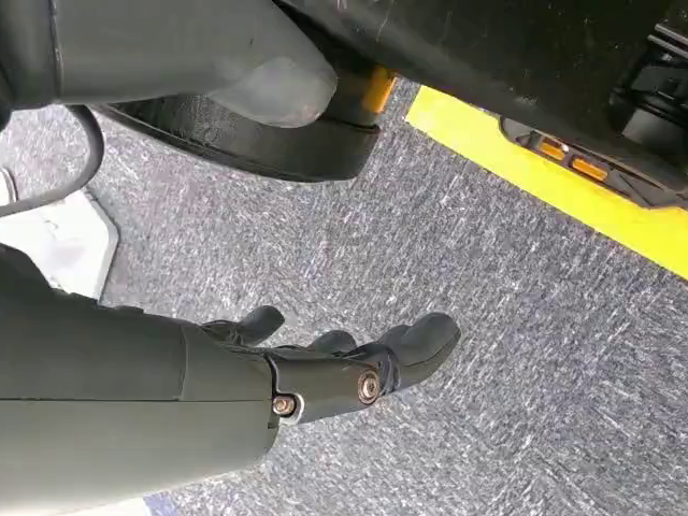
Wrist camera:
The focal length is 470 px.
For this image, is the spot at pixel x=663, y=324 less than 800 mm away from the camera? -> Yes.
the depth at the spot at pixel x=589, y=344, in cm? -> 34.1 cm.
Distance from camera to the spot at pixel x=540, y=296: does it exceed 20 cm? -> Yes.
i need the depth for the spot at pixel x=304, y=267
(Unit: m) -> 0.500 m.
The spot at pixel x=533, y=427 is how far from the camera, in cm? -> 36.6 cm.
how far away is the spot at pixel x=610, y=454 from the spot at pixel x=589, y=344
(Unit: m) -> 0.078 m.
